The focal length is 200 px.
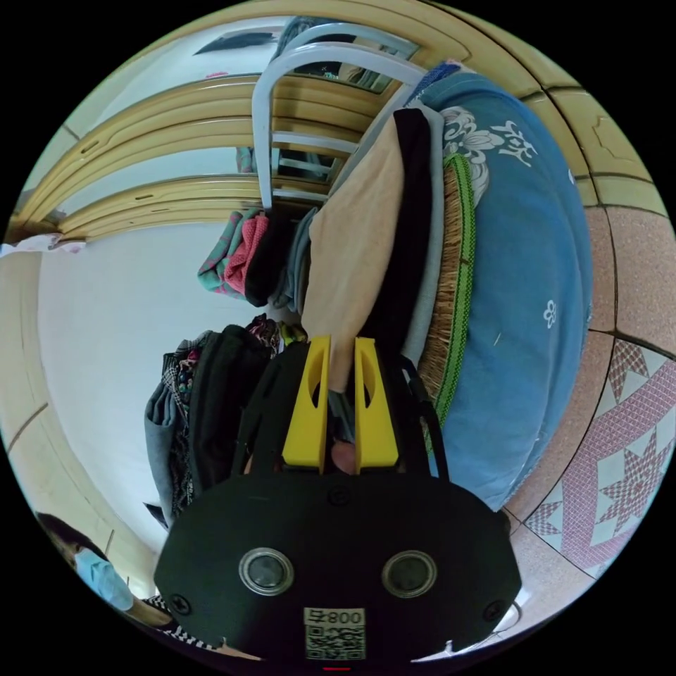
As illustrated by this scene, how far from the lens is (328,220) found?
0.341 m

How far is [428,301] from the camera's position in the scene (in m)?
0.193

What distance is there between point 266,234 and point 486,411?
78.0 cm

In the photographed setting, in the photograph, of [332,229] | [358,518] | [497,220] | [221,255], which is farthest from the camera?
[221,255]

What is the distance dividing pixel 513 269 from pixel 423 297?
0.094m

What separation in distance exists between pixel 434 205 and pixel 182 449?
0.458 meters

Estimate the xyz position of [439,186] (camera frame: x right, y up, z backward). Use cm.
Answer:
(10.5, 16.8, -16.0)

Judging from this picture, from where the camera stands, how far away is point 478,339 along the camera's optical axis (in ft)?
0.519

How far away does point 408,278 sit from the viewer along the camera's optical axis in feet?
0.633

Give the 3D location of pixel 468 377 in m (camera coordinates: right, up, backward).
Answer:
(0.122, -0.033, -0.168)

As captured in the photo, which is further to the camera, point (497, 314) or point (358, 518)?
point (497, 314)

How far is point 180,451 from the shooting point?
0.704ft

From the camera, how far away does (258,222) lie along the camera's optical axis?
2.031 feet

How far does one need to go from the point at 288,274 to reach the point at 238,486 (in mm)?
758

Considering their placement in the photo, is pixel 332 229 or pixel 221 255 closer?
pixel 332 229

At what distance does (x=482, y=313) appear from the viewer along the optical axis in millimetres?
153

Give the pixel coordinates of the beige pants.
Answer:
[350,261]

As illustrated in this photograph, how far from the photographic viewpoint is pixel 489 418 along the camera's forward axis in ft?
0.526
